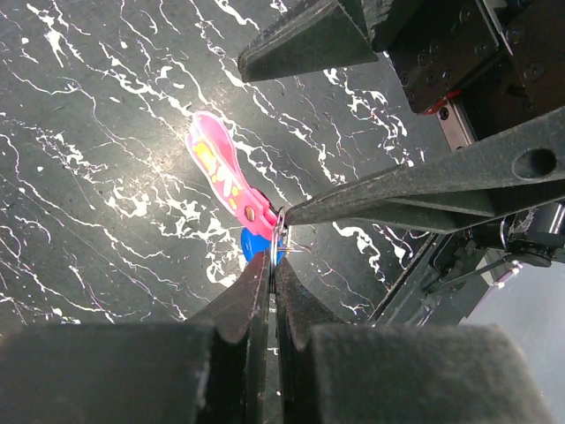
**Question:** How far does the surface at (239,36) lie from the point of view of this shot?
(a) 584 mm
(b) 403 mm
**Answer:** b

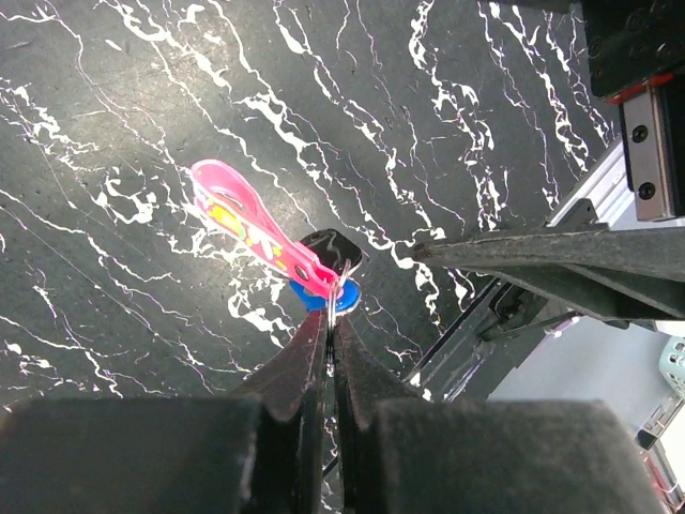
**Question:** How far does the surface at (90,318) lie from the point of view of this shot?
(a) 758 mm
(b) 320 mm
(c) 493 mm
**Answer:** b

